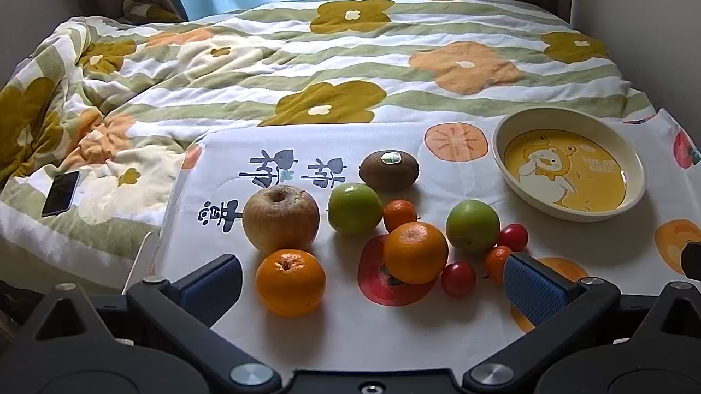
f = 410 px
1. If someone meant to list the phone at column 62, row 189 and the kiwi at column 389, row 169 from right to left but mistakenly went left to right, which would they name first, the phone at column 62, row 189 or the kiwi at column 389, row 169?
the phone
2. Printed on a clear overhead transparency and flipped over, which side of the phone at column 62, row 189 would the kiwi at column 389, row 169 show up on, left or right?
left
